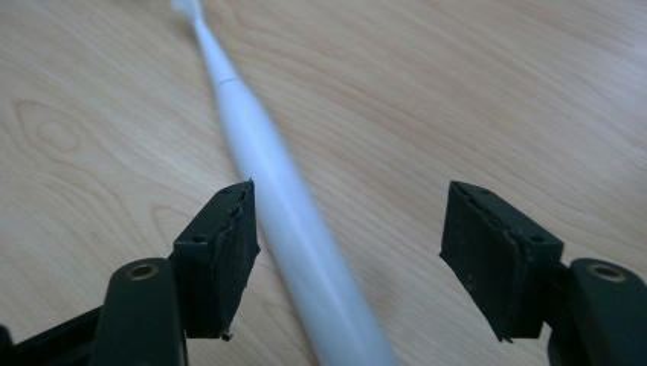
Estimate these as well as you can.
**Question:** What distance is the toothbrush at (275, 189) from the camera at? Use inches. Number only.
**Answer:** 5.6

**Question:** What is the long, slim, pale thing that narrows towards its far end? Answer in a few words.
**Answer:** An electric toothbrush

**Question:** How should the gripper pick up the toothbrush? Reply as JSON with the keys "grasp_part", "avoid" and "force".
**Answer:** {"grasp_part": "the thick handle, with one finger on each side", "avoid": "the brush head and thin neck", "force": "gentle but firm, as the handle looks smooth"}

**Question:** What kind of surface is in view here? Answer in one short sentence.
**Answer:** It is a light brown surface with a wood grain pattern, like a desk or tabletop.

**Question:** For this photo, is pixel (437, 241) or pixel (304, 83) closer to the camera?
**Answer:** pixel (437, 241)

